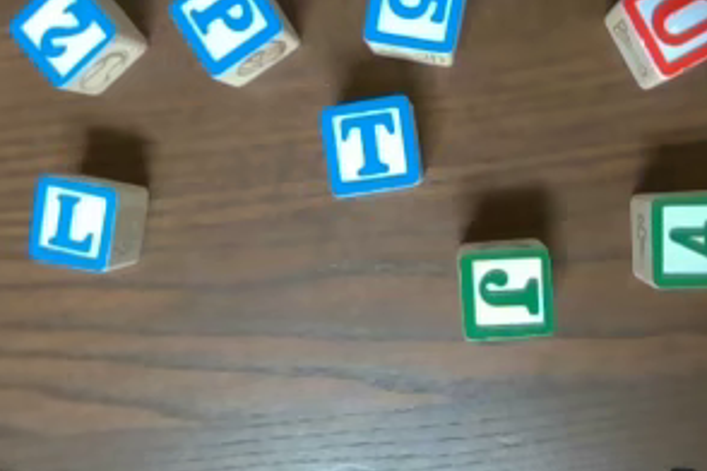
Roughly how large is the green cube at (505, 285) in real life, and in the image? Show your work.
Physical span ≈ 3.1 cm
Endpoints: (502, 244), (510, 337)
Span in pixels = √((510 − 502)² + (337 − 244)²) = 93 px
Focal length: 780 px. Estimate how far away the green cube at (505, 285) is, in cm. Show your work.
Depth = focal length × physical span / span in pixels = 780 × 3.1 / 93 = 26.0 cm
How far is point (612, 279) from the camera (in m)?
0.285
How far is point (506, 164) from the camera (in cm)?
28.5
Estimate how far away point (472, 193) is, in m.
0.287
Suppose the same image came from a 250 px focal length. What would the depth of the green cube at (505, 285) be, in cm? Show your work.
Depth = focal length × physical span / span in pixels = 250 × 3.1 / 93 = 8.3 cm
